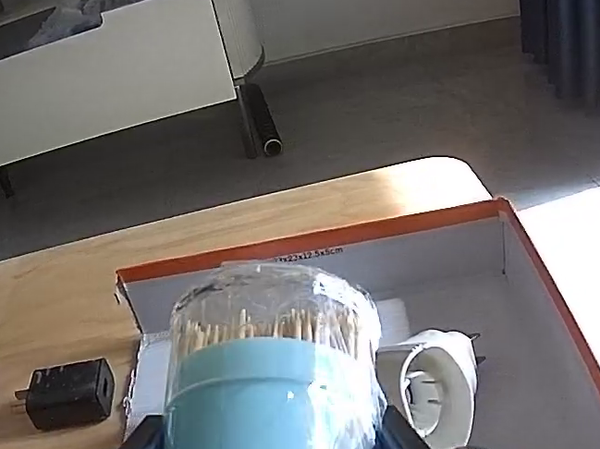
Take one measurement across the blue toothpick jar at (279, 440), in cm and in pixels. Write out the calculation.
Real size ≈ 3.6 cm
Endpoints: (164, 433), (377, 447)
Size in the image = √((377 − 164)² + (447 − 433)²) = 213 px
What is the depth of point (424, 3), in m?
1.566
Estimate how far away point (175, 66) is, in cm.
118.0
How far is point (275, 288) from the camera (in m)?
0.126
